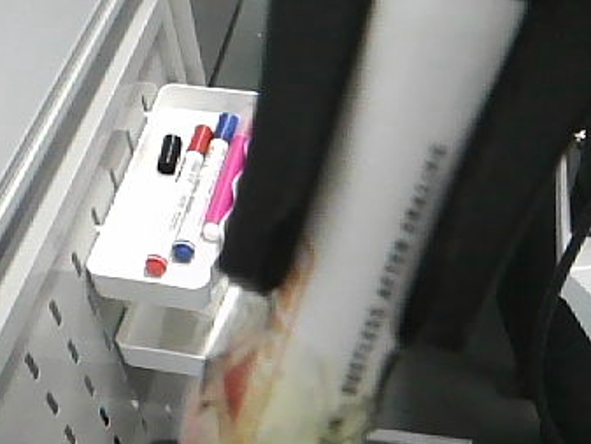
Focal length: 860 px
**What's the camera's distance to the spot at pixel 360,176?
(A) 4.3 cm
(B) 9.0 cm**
(B)

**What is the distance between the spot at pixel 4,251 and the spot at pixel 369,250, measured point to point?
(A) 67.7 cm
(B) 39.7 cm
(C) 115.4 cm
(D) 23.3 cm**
(B)

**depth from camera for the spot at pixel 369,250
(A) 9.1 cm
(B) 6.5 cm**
(A)

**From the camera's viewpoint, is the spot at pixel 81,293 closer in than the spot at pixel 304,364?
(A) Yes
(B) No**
(B)

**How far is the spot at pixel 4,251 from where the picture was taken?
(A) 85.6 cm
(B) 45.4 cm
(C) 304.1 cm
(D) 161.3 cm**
(B)

